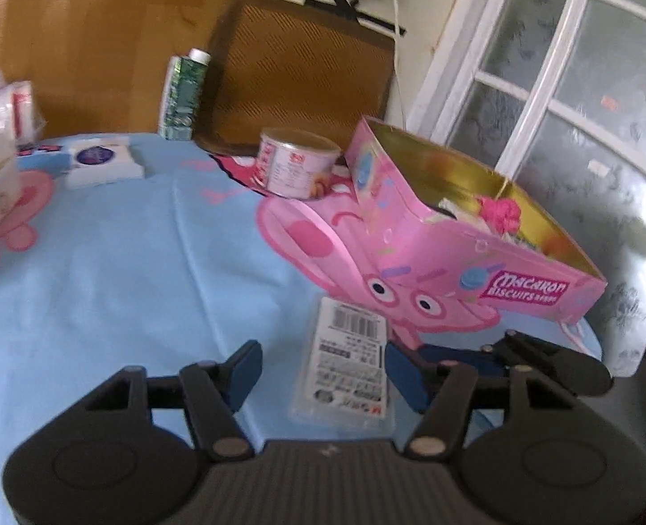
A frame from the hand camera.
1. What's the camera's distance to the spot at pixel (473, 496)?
1.7 inches
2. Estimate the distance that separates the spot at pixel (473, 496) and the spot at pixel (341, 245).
9.1 inches
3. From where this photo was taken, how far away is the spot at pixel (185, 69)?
13.9 inches
